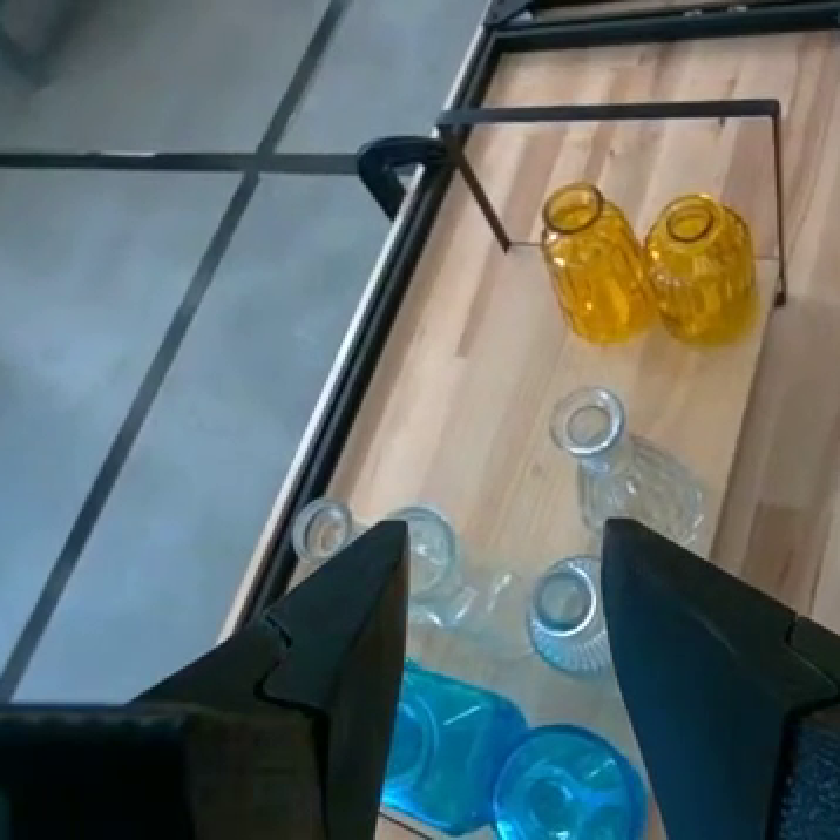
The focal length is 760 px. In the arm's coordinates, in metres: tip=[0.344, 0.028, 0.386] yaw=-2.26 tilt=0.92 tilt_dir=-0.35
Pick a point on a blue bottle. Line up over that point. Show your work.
Blue bottle: at (458, 726)
Where the gripper would land: (753, 764)
Gap right in the picture ≈ -0.117 m
Gap up in the picture ≈ 0.011 m
Picture right, in the arm's axes = (cos(yaw), sin(yaw)) = (cos(-2.26), sin(-2.26)) = (-0.636, -0.772)
Picture up, in the arm's axes = (-sin(yaw), cos(yaw)) = (0.772, -0.636)
Move = gap right × picture right + gap up × picture up = -0.117 × (-0.636, -0.772) + 0.011 × (0.772, -0.636) = (0.083, 0.083) m
Goal = tip + move = (0.344, 0.028) + (0.083, 0.083) = (0.427, 0.111) m
Length of the move = √(0.083² + 0.083²) = 0.117 m
Lined up before moving (within 0.02 m)? 0.117 ≥ 0.02, so no
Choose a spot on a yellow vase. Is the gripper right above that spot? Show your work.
Yellow vase: at (590, 245)
Where the gripper would land: (753, 764)
Gap right in the picture ≈ -0.027 m
Gap up in the picture ≈ 0.265 m
Picture right, in the arm's axes = (cos(yaw), sin(yaw)) = (cos(-2.26), sin(-2.26)) = (-0.636, -0.772)
Picture up, in the arm's axes = (-sin(yaw), cos(yaw)) = (0.772, -0.636)
Move = gap right × picture right + gap up × picture up = -0.027 × (-0.636, -0.772) + 0.265 × (0.772, -0.636) = (0.222, -0.148) m
Goal = tip + move = (0.344, 0.028) + (0.222, -0.148) = (0.566, -0.120) m
Length of the move = √(0.222² + (-0.148)²) = 0.267 m
Lined up (within 0.02 m)? 0.267 ≥ 0.02, so no
